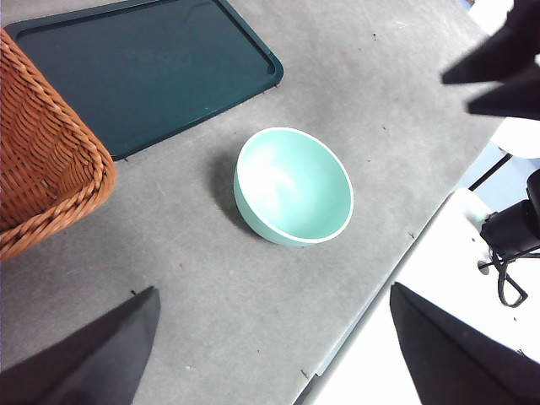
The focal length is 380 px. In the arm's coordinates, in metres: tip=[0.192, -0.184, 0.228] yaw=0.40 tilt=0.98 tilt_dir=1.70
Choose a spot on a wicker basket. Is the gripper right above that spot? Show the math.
Wicker basket: at (56, 169)
Where the gripper would land: (176, 385)
Gap right in the image ≈ -0.116 m
Gap up in the image ≈ 0.140 m
Image right, in the arm's axes = (cos(yaw), sin(yaw)) = (cos(0.40), sin(0.40)) = (0.921, 0.389)
Image up, in the arm's axes = (-sin(yaw), cos(yaw)) = (-0.389, 0.921)
Move = gap right × image right + gap up × image up = -0.116 × (0.921, 0.389) + 0.140 × (-0.389, 0.921) = (-0.161, 0.084) m
Goal = tip + move = (0.192, -0.184) + (-0.161, 0.084) = (0.031, -0.100) m
Distance to move = √((-0.161)² + 0.084²) = 0.182 m
Lined up (within 0.02 m)? 0.182 ≥ 0.02, so no
